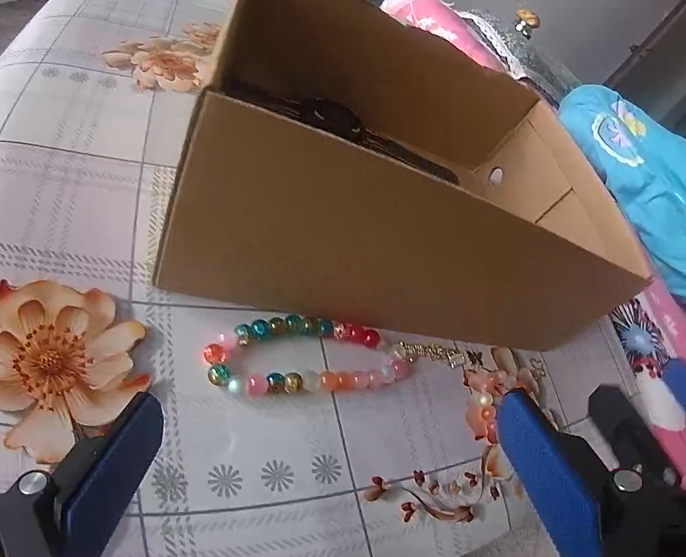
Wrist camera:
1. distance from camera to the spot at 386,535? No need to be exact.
7 inches
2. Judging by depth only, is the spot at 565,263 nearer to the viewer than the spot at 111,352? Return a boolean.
false
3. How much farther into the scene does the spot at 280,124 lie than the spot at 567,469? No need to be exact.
2 inches
